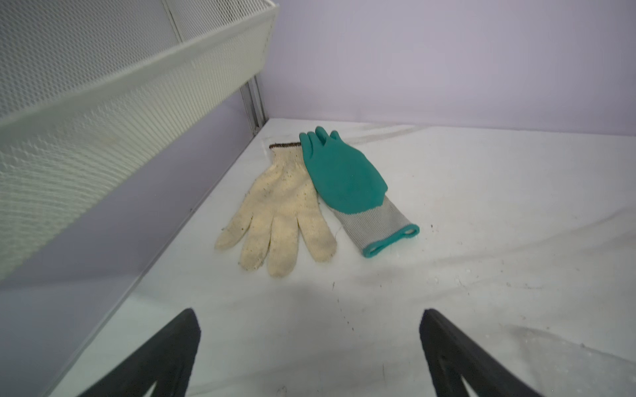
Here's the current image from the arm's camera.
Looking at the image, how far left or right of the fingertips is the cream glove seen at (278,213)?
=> 1.7 inches to the left.
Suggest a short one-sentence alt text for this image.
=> A mismatched pair of work gloves rests on a white surface.
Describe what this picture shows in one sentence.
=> Two different work gloves, one cream and one teal with a grey cuff, lie partly overlapping on a scuffed white surface beside a white mesh-like panel, with dark gripper tips at the bottom edge.
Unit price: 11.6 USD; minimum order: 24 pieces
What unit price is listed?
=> 11.6 USD
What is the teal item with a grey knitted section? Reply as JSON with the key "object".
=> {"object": "glove"}
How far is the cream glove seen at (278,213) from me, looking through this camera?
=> Maybe 10.8 inches.
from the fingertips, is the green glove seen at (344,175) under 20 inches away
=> yes
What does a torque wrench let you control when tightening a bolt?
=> It lets you control how much torque, or turning force, is applied to the bolt.
